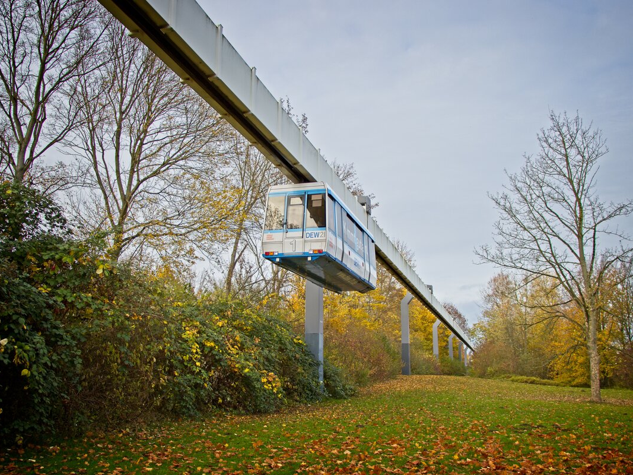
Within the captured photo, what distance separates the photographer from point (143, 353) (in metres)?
9.07

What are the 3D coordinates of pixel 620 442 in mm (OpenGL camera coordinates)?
(5814, -3905, -9084)

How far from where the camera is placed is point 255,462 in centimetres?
711

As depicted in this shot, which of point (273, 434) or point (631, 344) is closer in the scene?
point (273, 434)

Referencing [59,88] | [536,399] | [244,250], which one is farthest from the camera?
[244,250]

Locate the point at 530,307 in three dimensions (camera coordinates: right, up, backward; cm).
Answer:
(797, -260, -1784)

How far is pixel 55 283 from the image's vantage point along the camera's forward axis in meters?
7.68

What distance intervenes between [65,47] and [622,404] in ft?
71.6

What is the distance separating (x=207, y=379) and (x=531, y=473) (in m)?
7.24

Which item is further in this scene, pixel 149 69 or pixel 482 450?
pixel 149 69

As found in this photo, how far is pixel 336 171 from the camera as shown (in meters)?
27.1

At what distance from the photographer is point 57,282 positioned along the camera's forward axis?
768cm

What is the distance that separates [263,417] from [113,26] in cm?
1260

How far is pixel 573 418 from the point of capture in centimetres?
1250

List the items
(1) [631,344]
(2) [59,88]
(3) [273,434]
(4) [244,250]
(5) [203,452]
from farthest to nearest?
1. (1) [631,344]
2. (4) [244,250]
3. (2) [59,88]
4. (3) [273,434]
5. (5) [203,452]

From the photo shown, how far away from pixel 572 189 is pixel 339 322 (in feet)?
37.9

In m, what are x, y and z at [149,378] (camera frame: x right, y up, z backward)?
(-3.15, -2.67, -9.27)

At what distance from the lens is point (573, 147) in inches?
745

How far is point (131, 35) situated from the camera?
8354mm

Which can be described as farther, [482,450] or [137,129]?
[137,129]

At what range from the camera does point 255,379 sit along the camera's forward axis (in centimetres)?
1257

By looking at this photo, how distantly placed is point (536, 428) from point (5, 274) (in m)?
10.6

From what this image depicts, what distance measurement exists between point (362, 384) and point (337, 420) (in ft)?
34.7
